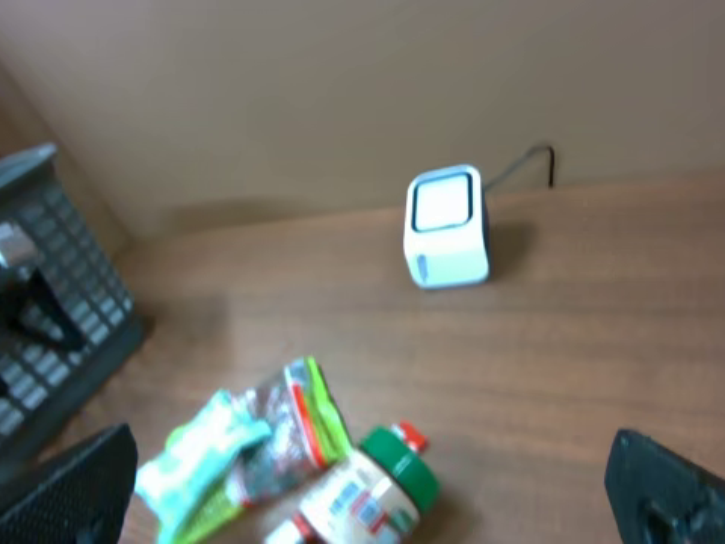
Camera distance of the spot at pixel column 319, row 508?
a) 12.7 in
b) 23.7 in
a
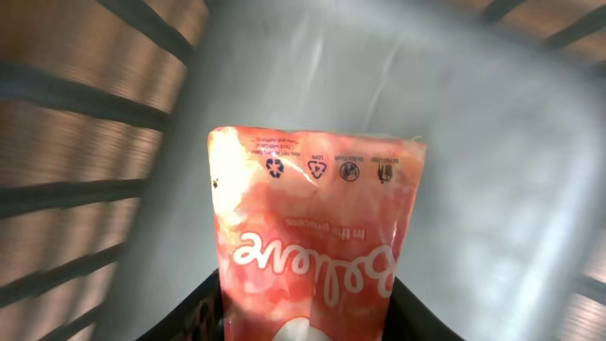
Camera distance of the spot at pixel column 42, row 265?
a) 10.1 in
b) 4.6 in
b
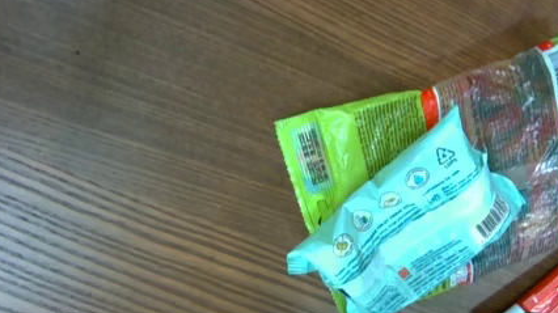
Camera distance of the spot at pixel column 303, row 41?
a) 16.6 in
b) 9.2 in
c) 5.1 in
b
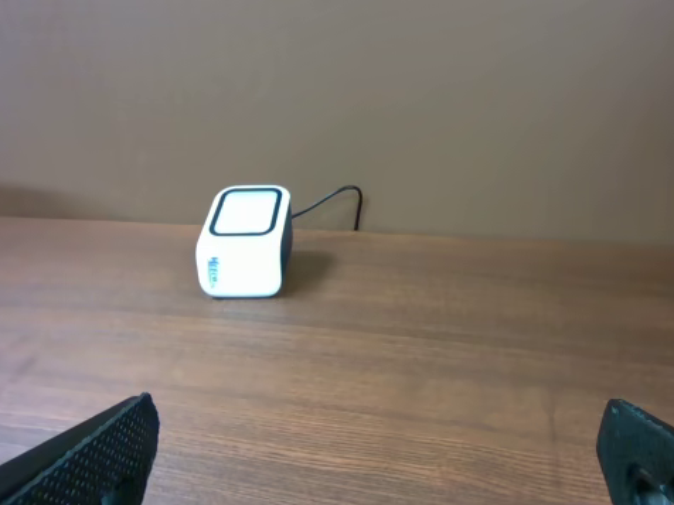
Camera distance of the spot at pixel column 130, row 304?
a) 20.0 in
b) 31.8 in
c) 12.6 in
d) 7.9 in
a
